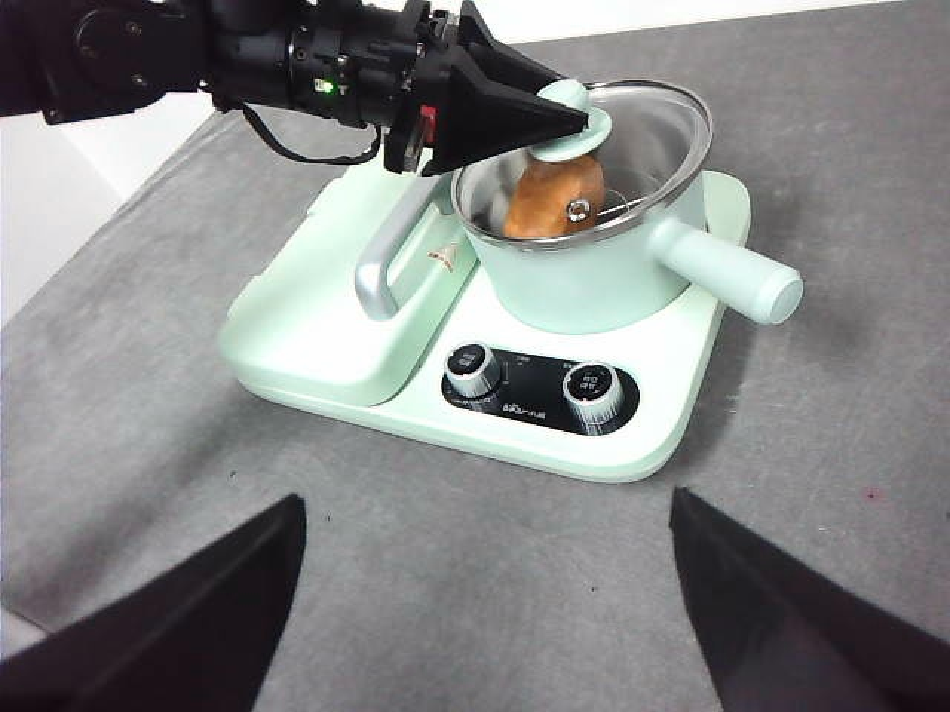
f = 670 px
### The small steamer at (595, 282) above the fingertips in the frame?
Yes.

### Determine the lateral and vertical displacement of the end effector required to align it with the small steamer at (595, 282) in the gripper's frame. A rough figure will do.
Right by 6 centimetres and down by 3 centimetres.

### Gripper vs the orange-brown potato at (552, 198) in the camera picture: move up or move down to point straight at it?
Up.

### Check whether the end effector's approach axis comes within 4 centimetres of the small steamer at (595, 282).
No.

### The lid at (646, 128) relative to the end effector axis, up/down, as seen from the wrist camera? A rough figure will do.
Up by 5 centimetres.

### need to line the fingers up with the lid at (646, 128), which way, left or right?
Right.

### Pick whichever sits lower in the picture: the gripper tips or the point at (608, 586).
The point at (608, 586).

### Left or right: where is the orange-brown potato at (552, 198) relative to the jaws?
Right.

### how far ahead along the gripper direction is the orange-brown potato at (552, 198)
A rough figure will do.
31 centimetres.

